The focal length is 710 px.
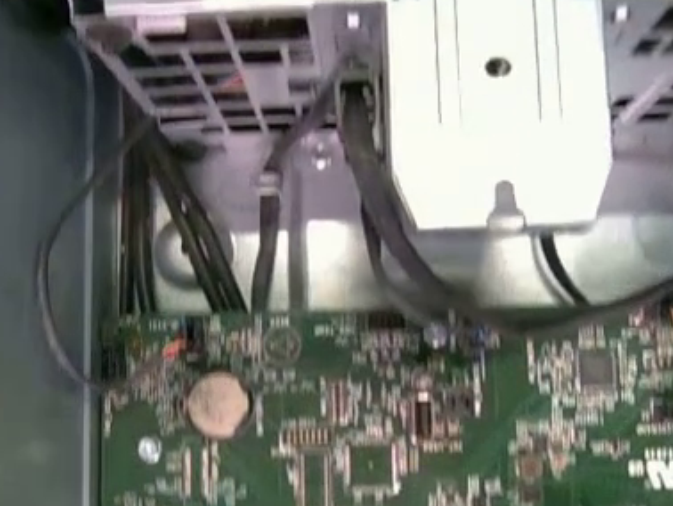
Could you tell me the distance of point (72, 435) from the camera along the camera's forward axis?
0.21 metres

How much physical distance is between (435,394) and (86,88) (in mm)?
154

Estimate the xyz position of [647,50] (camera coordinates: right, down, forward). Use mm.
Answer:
(83, -54, 193)

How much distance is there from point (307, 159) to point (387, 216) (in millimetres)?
94

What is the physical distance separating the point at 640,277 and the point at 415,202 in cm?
12.7

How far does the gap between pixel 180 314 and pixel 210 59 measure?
0.276 feet

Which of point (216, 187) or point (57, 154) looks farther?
point (216, 187)

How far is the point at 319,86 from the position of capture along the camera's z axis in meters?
0.21

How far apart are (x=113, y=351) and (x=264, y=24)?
115 mm

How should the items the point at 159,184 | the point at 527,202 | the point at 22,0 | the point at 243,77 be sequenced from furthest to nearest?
the point at 159,184 → the point at 243,77 → the point at 22,0 → the point at 527,202

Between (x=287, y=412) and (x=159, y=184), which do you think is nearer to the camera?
(x=287, y=412)

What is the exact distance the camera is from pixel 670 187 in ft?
0.82

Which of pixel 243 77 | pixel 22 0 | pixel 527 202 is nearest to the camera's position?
pixel 527 202

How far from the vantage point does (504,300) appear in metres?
0.24

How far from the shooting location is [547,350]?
0.23 m

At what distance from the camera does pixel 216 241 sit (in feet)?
0.82

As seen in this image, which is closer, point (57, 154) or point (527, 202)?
point (527, 202)

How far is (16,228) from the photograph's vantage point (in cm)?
18.8

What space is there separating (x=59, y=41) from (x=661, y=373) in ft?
0.71

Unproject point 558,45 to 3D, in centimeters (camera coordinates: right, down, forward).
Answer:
(4.9, -4.6, 16.1)

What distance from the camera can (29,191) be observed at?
196 millimetres

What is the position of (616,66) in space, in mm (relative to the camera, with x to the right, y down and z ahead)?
(79, -52, 202)

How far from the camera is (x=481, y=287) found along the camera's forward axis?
0.806 feet
